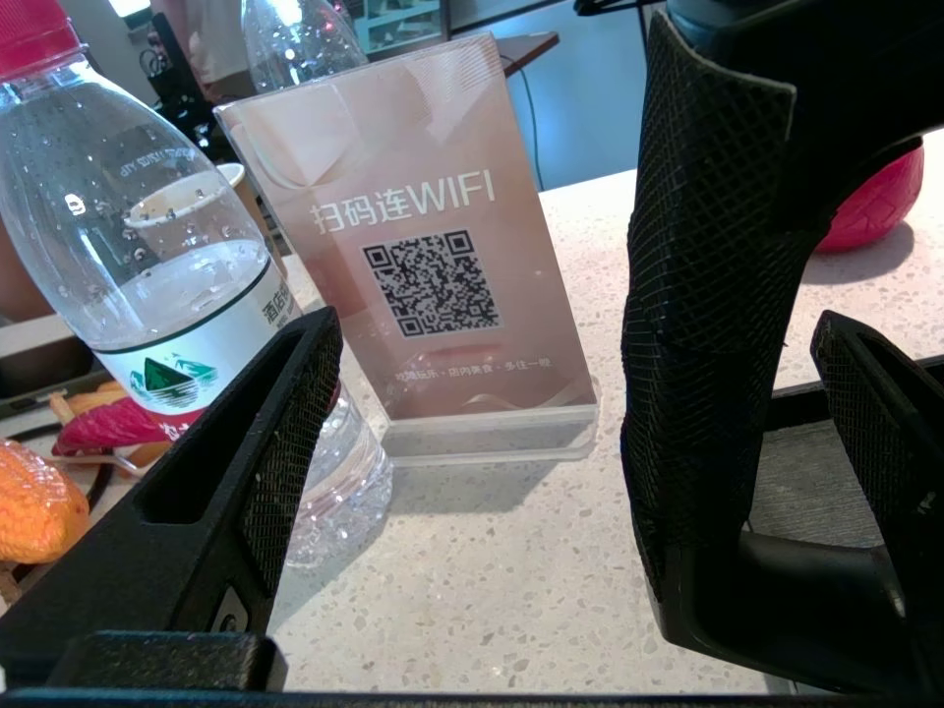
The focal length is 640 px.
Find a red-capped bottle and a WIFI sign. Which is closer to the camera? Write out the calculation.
Red-capped bottle: pixel (142, 246), depth ≈ 18.0 cm
WIFI sign: pixel (418, 246), depth ≈ 23.8 cm
Comparison: 18.0 < 23.8
Closer to the camera: red-capped bottle
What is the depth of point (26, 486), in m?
0.281
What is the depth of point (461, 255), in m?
0.237
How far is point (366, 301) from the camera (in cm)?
26.0
